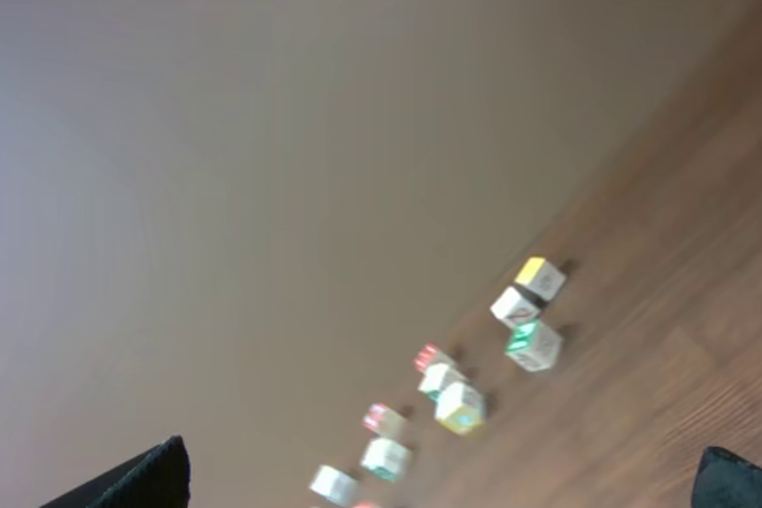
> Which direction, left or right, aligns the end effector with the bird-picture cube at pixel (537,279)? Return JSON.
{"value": "right"}
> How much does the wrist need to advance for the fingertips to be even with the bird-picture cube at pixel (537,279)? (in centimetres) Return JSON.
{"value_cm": 38.4}
